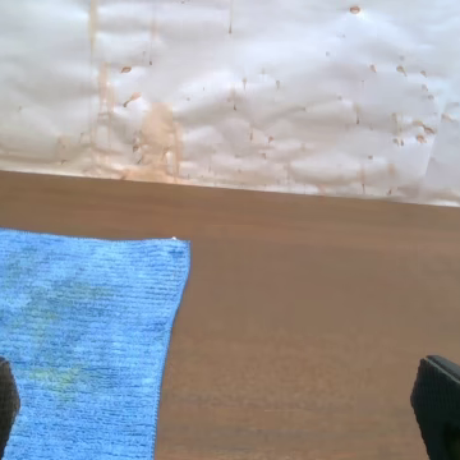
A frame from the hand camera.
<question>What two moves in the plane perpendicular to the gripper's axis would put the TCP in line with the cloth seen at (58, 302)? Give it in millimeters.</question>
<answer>148mm to the left, 150mm down</answer>
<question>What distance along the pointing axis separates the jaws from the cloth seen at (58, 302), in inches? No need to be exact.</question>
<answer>Approx. 9in</answer>
